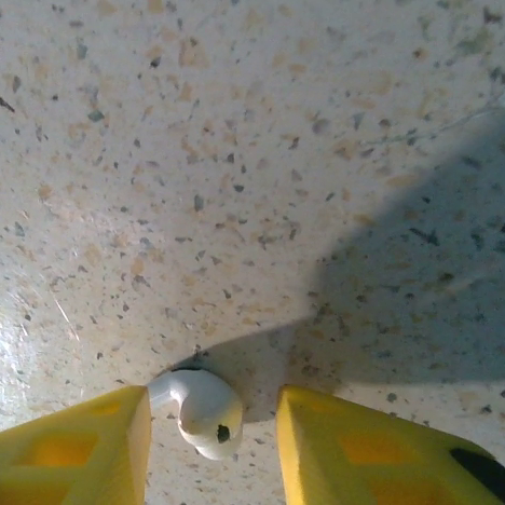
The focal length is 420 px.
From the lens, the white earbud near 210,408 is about 9cm away.
